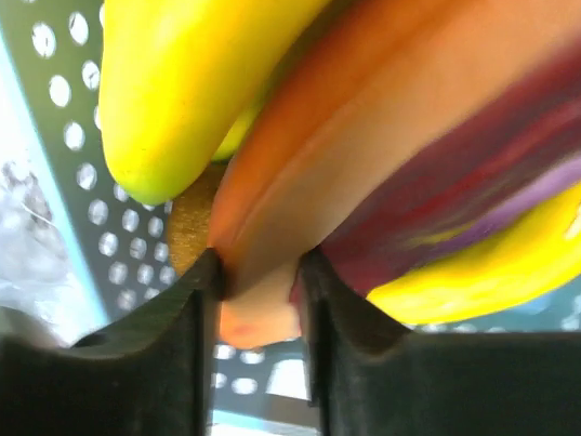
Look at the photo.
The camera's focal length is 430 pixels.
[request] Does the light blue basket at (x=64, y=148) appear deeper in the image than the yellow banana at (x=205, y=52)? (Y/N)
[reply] Y
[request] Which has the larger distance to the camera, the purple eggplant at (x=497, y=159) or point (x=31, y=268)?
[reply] Point (x=31, y=268)
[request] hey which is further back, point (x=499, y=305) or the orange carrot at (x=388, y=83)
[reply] Point (x=499, y=305)
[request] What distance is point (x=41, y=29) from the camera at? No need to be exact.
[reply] 12 centimetres
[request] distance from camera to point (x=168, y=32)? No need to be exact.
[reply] 9 centimetres
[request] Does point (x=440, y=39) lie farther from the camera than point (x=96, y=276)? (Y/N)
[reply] N
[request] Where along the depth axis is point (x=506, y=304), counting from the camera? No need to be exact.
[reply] 18 centimetres
